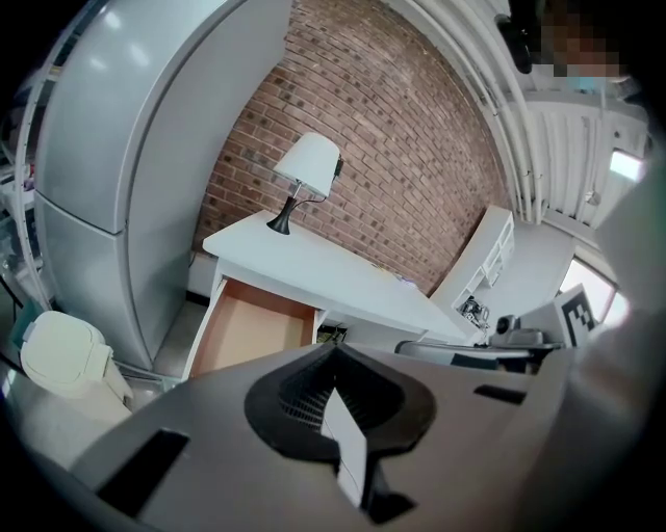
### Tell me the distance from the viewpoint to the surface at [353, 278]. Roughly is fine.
56 cm

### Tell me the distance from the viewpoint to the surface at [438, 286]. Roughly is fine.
170 cm

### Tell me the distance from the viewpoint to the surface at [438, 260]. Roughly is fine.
147 cm

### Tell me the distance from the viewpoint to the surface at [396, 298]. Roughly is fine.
64 cm

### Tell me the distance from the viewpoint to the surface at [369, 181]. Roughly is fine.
90 cm

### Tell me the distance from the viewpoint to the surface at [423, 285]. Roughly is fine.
157 cm

